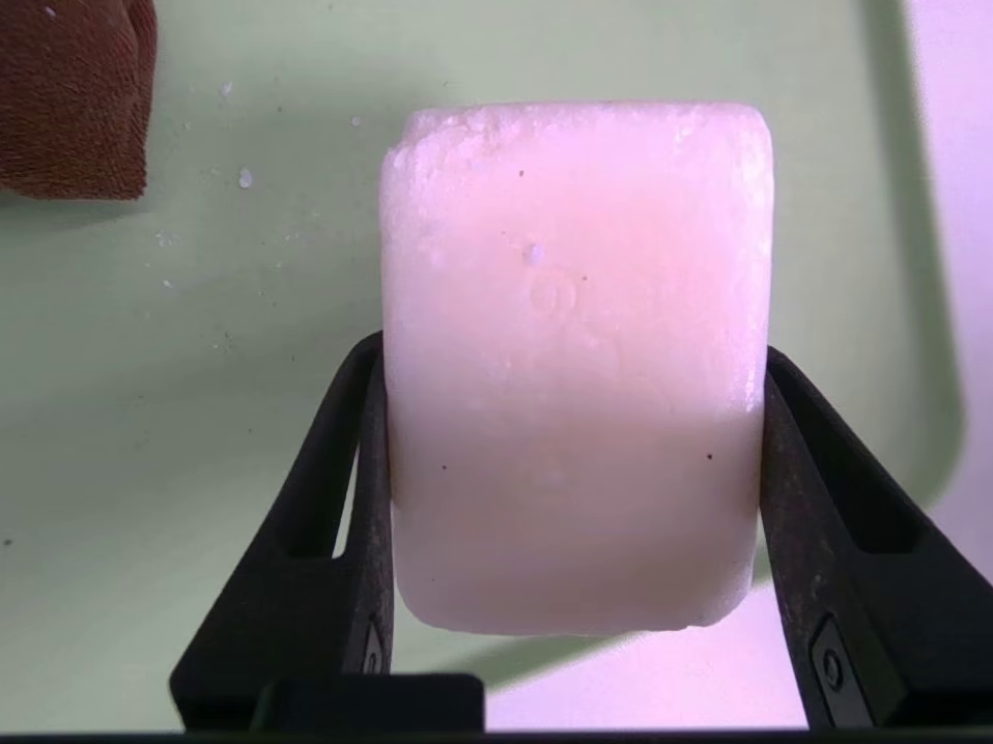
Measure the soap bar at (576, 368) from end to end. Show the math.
True size ≈ 8.9 cm
Endpoints: (576, 104), (576, 633)
Size in pixels = 633 − 104 = 529 px
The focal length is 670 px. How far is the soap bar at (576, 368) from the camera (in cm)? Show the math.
Distance = focal length × true size / size in pixels = 670 × 8.9 / 529 = 11.3 cm
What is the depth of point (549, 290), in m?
0.10
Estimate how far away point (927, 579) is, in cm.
7.7
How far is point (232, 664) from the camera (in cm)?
7.0
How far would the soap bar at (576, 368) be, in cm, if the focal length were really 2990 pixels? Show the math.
Distance = focal length × true size / size in pixels = 2990 × 8.9 / 529 = 50.3 cm
